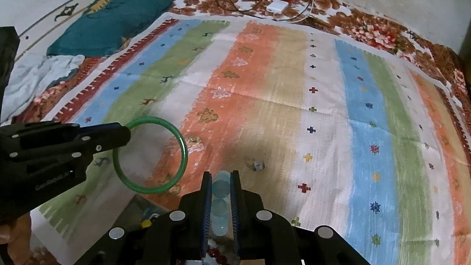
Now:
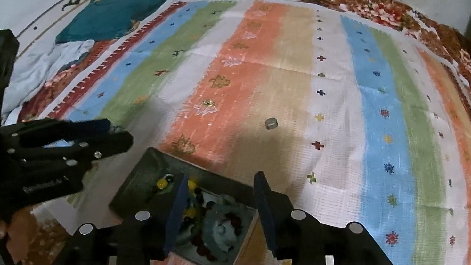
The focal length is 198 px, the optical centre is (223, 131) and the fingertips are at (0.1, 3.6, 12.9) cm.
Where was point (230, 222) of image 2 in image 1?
[215, 259]
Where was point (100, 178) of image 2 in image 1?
[86, 213]
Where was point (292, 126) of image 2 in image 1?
[279, 167]
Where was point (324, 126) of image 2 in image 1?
[312, 166]
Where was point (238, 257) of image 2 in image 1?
out of view
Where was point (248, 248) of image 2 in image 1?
out of view
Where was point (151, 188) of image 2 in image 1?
[136, 227]
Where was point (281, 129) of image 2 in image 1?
[267, 171]
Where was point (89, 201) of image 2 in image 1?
[78, 234]
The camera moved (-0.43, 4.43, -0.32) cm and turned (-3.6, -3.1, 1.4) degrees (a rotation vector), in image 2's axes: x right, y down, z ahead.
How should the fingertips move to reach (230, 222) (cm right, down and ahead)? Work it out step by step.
Same point in image 1: (215, 259)
Lens distortion: too large to triangulate
Estimated depth ~ 21.9 cm
Right of the camera ~ 0.8 cm
Down from the camera ~ 10.8 cm
From the fingertips = (right, down, depth) - fingertips = (0.8, 10.8, 21.9) - (0.1, 3.6, 12.9) = (0.7, 7.2, 9.0) cm
Would the fingertips close on that exact spot? no
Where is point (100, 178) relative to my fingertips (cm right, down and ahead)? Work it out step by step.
Same point in image 1: (86, 213)
Lens distortion: too large to triangulate
Estimated depth ~ 27.0 cm
Right of the camera ~ -20.1 cm
Down from the camera ~ 7.5 cm
From the fingertips = (right, down, depth) - fingertips = (-20.1, 7.5, 27.0) - (0.1, 3.6, 12.9) = (-20.2, 3.9, 14.1) cm
Would the fingertips close on that exact spot? no
